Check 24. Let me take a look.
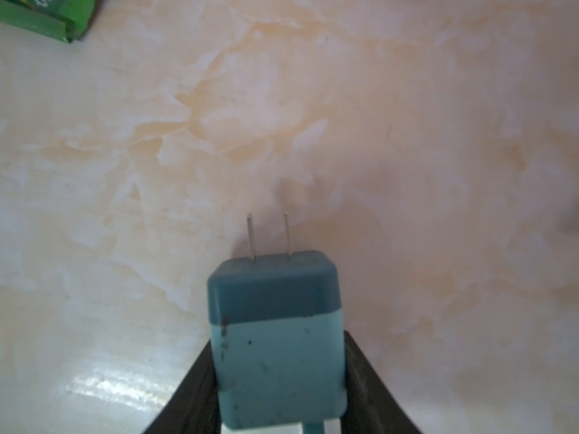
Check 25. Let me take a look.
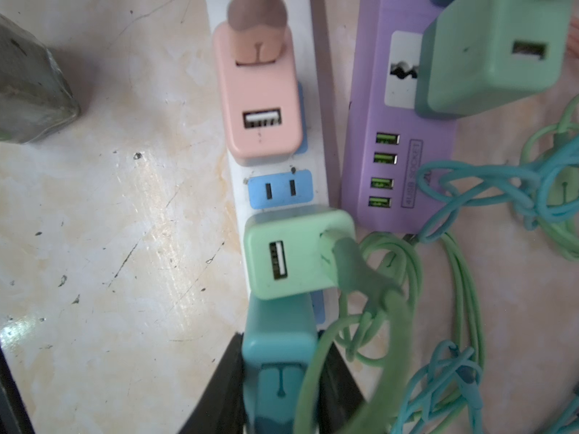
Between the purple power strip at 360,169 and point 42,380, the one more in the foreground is the purple power strip at 360,169.
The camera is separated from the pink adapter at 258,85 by 7.3cm.
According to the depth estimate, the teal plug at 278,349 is 7.9cm from the camera.
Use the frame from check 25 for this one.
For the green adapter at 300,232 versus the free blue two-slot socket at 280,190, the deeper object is the free blue two-slot socket.
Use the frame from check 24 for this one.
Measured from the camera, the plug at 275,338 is 7.3cm away.
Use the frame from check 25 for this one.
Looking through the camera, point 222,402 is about 6.4cm away.
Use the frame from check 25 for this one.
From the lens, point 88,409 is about 16.7cm away.
